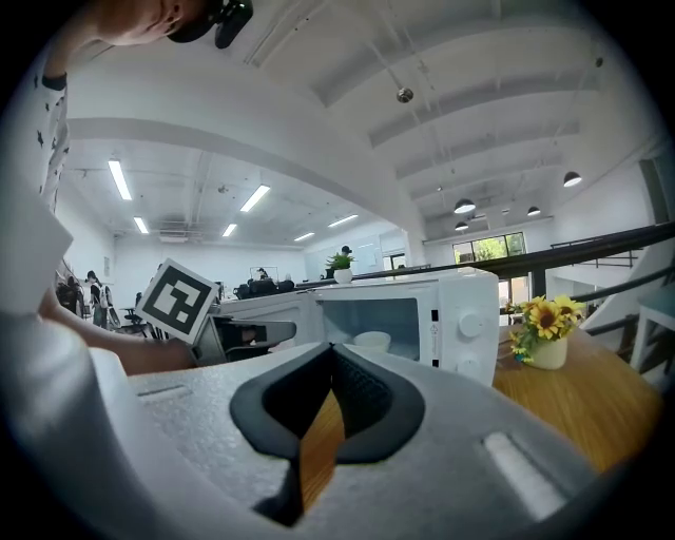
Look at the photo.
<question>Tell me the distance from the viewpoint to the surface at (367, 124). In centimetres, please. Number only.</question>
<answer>235.5</answer>
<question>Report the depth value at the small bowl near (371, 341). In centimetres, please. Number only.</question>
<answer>41.4</answer>
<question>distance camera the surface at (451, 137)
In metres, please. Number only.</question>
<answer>2.371</answer>
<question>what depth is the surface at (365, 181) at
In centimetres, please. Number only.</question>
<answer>242.3</answer>
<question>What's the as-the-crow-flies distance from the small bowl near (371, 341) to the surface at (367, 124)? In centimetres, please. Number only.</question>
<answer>349.8</answer>
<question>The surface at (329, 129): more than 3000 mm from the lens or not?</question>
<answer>no</answer>
